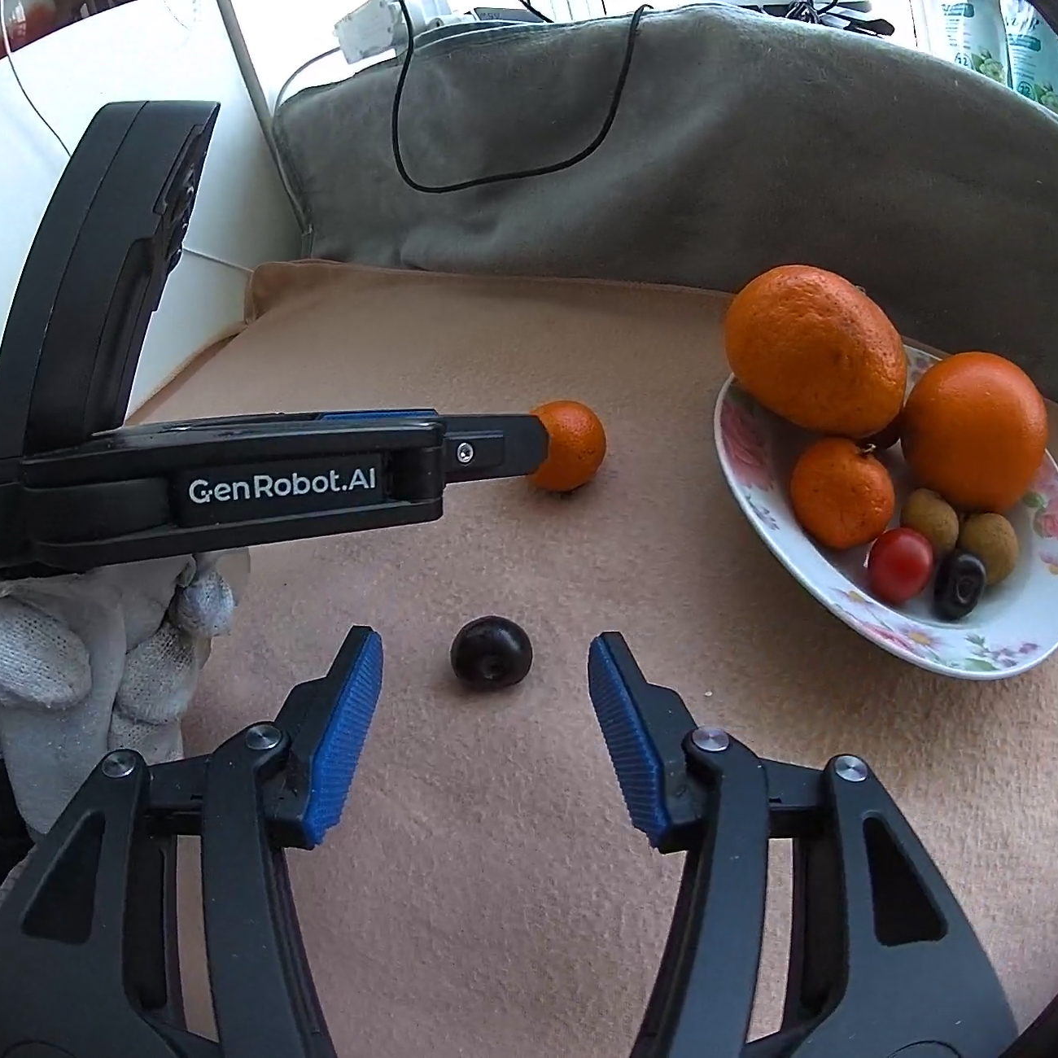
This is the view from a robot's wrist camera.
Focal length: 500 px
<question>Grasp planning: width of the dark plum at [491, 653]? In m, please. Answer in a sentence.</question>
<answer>The dark plum at [491, 653] is approximately 0.025m in width.</answer>
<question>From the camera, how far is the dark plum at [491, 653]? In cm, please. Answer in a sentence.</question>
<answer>From the lens, the dark plum at [491, 653] is about 14.3cm away.</answer>
